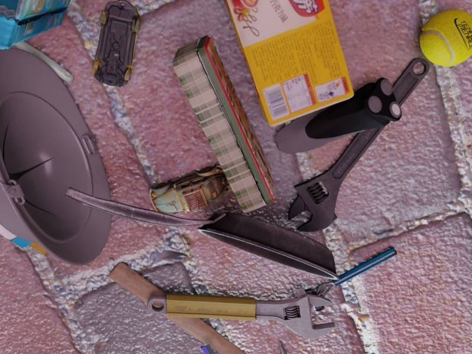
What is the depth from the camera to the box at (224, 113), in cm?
68.3
